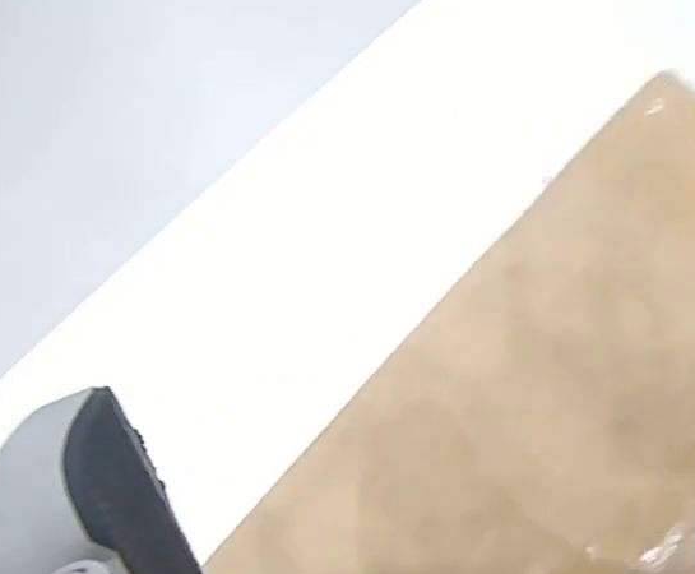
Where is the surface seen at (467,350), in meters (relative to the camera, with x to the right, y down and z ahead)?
(0.036, 0.019, 0.184)

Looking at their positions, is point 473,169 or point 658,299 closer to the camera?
point 658,299

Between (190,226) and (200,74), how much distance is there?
3.208 feet

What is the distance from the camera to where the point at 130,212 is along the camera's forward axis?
4.370 ft

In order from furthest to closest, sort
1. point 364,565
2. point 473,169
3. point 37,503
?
point 473,169, point 364,565, point 37,503

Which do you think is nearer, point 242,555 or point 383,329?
point 242,555

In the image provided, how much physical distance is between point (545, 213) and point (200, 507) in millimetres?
317

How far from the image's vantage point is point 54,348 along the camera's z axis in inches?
19.26

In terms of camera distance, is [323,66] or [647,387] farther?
[323,66]

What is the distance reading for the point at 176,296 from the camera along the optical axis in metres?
0.450

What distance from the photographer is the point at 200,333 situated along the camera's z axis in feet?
1.424

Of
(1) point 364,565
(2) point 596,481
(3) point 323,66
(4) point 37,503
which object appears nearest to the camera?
(4) point 37,503

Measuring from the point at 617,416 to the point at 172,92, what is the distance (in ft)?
4.411

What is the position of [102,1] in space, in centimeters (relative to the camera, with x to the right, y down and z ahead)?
(-52.4, -60.8, 151.4)

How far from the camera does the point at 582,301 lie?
172 millimetres

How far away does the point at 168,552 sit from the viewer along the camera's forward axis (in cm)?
10.5

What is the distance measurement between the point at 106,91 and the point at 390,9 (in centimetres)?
63.8

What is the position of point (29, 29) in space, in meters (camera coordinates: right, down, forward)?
(-0.716, -0.574, 1.590)

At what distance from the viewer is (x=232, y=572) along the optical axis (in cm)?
20.0

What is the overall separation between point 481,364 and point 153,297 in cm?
32.9

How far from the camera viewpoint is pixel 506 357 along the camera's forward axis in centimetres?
17.7

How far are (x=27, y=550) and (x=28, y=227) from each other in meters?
1.505

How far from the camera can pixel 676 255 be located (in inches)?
6.42
